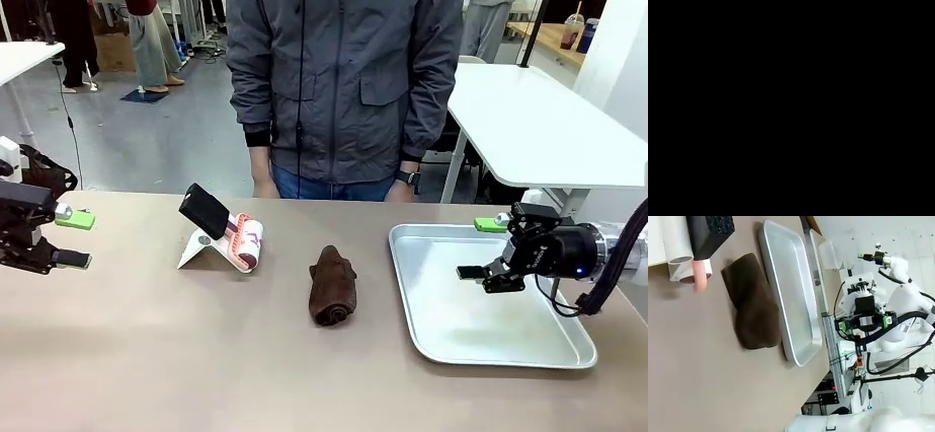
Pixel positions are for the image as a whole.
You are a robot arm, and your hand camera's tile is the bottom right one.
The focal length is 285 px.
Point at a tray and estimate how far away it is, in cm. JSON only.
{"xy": [789, 290], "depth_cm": 73.6}
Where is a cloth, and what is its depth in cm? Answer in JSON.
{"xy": [750, 302], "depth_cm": 46.9}
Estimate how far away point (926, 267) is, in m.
2.872
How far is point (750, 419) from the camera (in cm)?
49.8
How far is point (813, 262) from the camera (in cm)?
184.7
